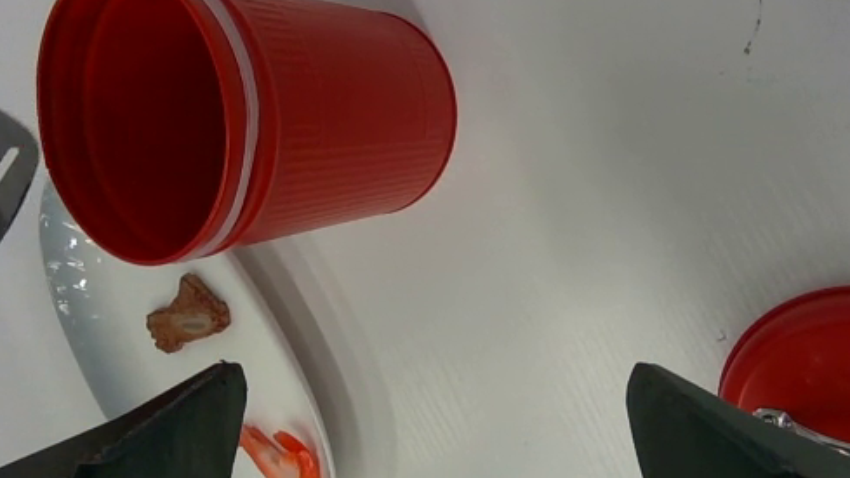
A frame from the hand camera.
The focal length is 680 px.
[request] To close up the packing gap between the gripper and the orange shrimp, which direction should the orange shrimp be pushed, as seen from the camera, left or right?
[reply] right
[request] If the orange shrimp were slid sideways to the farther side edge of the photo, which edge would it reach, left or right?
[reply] right
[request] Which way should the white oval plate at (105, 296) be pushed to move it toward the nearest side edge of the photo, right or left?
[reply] left
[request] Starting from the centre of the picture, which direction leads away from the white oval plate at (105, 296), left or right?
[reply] right
